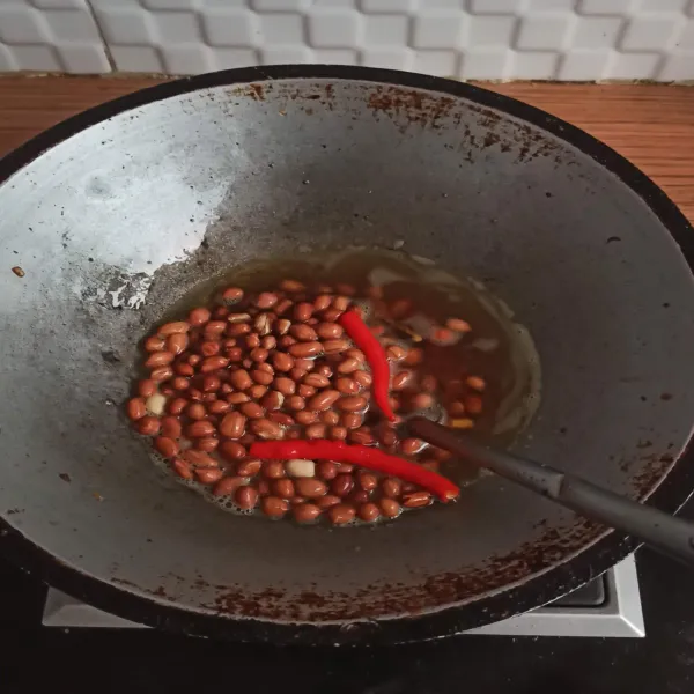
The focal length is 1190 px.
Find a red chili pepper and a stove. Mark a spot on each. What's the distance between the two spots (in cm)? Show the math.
Red chili pepper: at (356, 459), depth ≈ 63.3 cm
Stove: at (547, 621), depth ≈ 57.0 cm
Difference in the image plane ≈ 11.5 cm
Depth difference = 63.3 − 57.0 = 6.3 cm
Straight-line distance = √(difference in the image plane² + depth difference²) = √(11.5² + 6.3²) = 13.1 cm
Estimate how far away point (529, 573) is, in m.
0.506
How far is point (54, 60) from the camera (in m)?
0.755
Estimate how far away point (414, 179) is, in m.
0.663
